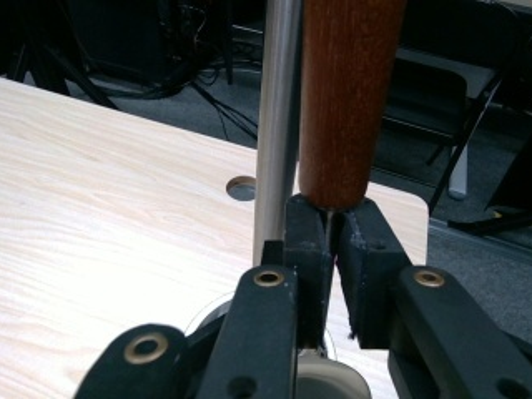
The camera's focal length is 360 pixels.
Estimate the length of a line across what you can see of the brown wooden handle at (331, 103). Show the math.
True span ≈ 1.9 cm
Opposite edges: (301, 103), (382, 105)
Apparent span = √((382 − 301)² + (105 − 103)²) = 81 px
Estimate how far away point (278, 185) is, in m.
0.166
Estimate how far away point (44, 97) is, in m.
0.599
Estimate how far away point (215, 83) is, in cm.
188.4
